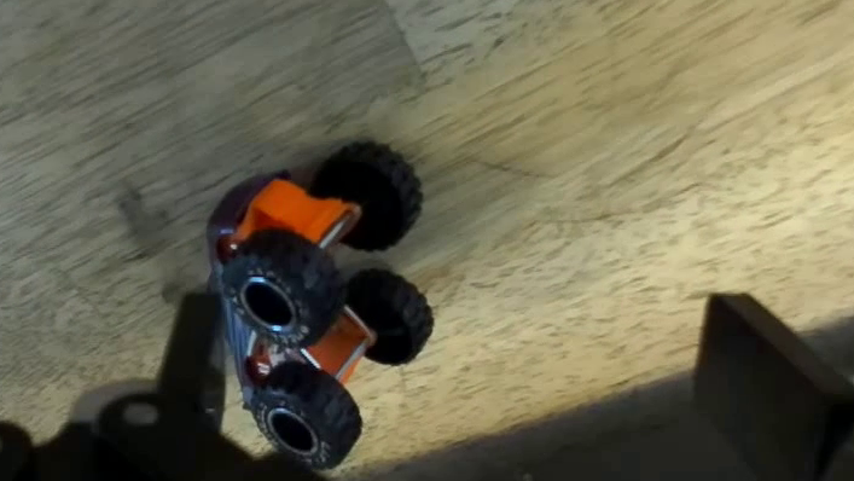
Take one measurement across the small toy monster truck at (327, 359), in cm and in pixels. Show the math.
Physical span ≈ 7.1 cm
Opposite edges: (310, 179), (337, 463)
Span in the image = √((337 - 310)² + (463 - 179)²) = 285 px
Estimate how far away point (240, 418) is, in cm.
27.8
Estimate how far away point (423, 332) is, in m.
0.235
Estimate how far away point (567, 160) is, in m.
0.231
